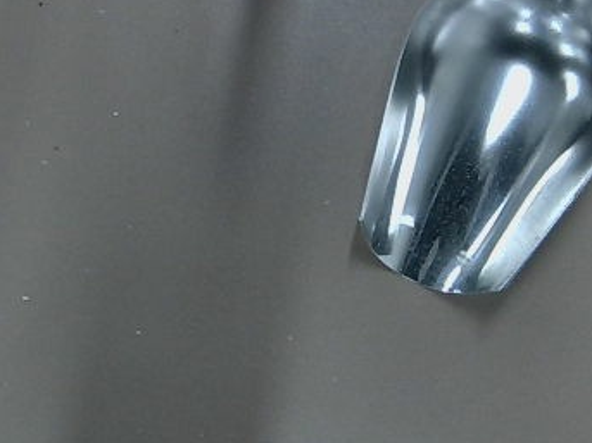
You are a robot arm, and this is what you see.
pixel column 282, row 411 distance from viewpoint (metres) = 0.369
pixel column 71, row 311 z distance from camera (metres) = 0.372
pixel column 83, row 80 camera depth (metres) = 0.380
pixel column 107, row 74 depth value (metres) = 0.380
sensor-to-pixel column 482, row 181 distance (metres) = 0.352
